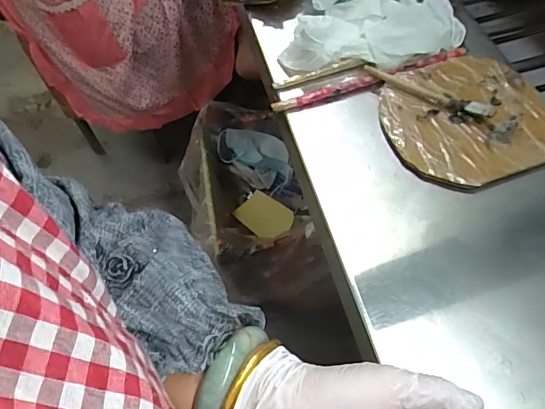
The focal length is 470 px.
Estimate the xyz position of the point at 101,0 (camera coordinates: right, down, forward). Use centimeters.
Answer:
(-33.9, -40.3, 92.1)

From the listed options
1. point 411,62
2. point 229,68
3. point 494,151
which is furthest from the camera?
point 229,68

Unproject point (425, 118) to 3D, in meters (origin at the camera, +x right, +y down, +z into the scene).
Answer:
(0.146, -0.082, 0.443)

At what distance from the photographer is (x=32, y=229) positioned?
7.30 inches

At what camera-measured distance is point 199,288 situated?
303mm

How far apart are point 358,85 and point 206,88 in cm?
67.6

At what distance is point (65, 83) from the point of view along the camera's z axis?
1.119 m

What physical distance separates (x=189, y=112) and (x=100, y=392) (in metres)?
1.054

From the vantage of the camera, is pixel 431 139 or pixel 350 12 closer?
pixel 431 139

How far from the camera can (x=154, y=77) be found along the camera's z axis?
1070 millimetres

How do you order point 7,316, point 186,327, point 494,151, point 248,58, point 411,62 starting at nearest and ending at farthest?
1. point 7,316
2. point 186,327
3. point 494,151
4. point 411,62
5. point 248,58

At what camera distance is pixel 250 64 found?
90.5 cm

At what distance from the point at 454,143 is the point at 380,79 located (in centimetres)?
10.3

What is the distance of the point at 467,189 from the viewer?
0.404 meters

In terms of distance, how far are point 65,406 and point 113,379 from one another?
0.74 inches

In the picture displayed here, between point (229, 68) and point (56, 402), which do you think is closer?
point (56, 402)

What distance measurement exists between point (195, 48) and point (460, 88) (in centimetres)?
66.6

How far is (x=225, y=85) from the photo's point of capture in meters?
1.072

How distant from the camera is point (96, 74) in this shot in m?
1.047

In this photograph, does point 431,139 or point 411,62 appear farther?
point 411,62

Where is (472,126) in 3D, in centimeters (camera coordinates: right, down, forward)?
(18.5, -7.2, 43.0)

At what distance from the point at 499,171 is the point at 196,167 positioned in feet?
2.128

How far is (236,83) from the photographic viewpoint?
3.511ft
